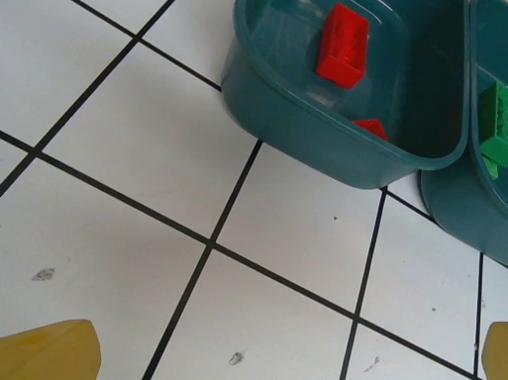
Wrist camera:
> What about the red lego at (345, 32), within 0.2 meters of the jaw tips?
nope
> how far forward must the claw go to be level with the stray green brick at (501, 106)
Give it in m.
0.236 meters
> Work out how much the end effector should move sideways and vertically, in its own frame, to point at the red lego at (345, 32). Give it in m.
right 0.044 meters and up 0.053 meters
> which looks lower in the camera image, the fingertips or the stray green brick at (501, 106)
the fingertips
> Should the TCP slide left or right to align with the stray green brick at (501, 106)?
right
